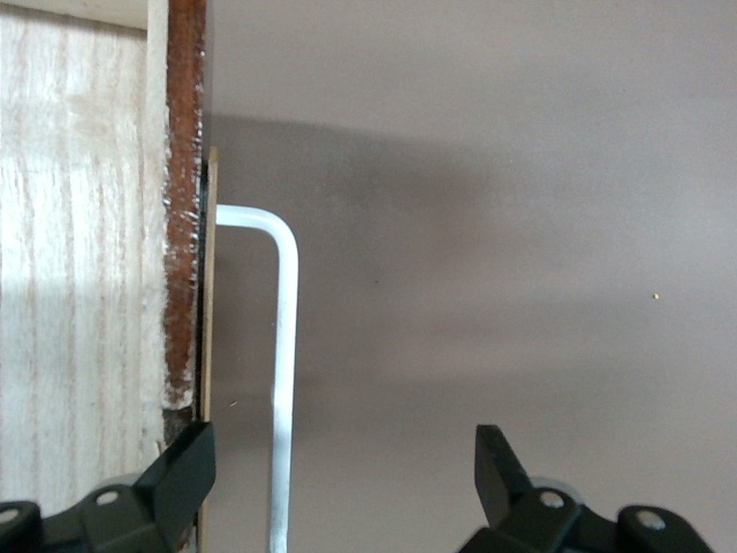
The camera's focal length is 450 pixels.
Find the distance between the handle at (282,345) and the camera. about 309 mm
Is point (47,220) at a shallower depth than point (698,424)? yes
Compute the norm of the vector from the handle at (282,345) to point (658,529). about 249 mm
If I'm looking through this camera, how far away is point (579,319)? about 362 mm
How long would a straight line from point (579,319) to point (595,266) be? about 45 mm
